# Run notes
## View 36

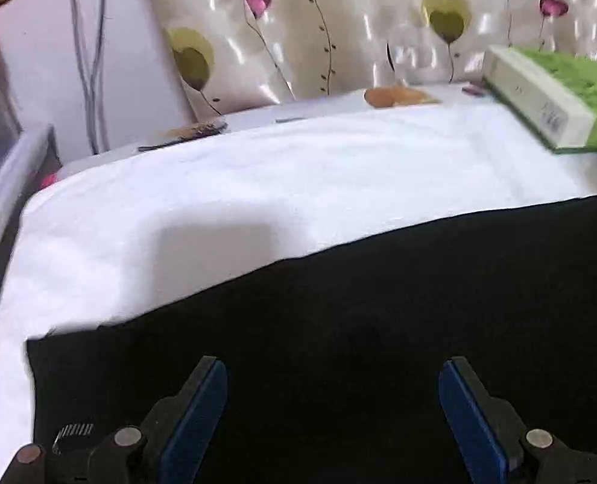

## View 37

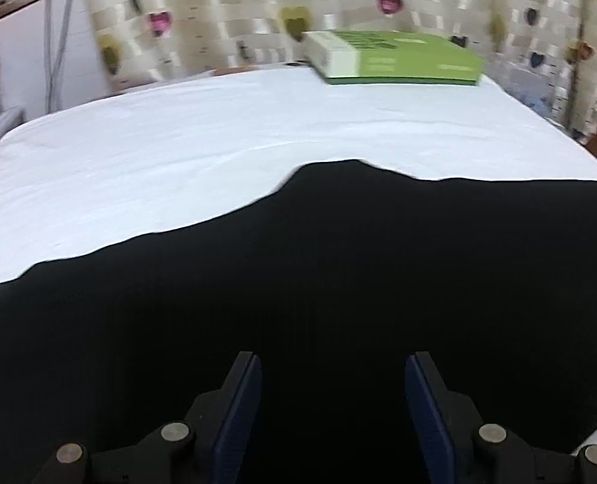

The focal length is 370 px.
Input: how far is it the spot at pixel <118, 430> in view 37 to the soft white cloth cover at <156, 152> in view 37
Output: 0.251 meters
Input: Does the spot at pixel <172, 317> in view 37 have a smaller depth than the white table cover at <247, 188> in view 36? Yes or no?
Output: yes
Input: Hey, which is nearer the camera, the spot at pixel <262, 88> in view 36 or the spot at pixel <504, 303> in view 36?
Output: the spot at pixel <504, 303> in view 36
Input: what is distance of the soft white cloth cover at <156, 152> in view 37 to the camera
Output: 0.318 meters
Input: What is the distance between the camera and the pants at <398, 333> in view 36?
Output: 0.168 meters
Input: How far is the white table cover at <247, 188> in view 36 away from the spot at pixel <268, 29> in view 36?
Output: 0.257 meters
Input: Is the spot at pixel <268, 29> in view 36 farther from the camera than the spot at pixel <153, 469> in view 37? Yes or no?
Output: yes
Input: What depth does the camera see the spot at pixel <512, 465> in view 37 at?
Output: 0.056 meters
